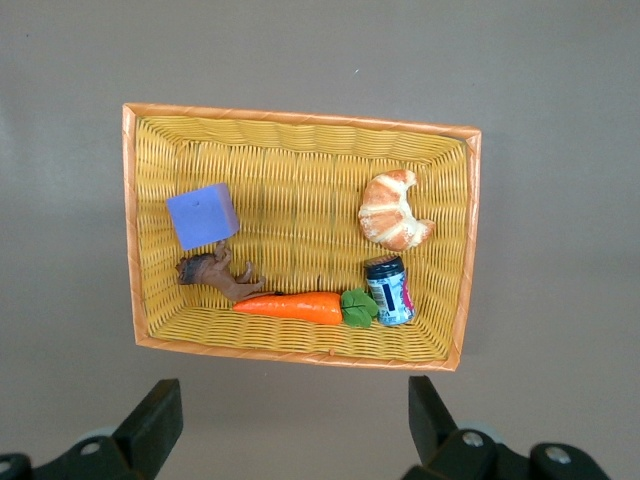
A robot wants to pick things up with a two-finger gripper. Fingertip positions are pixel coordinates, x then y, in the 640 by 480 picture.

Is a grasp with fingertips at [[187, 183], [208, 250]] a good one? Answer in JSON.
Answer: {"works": true}

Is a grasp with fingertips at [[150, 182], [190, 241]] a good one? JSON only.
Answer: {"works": false, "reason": "finger_hits_object"}

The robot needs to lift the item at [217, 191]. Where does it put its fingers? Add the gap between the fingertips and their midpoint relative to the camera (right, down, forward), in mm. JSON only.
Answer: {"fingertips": [[196, 178], [225, 248]], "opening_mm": 90, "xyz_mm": [-133, -33, 461]}

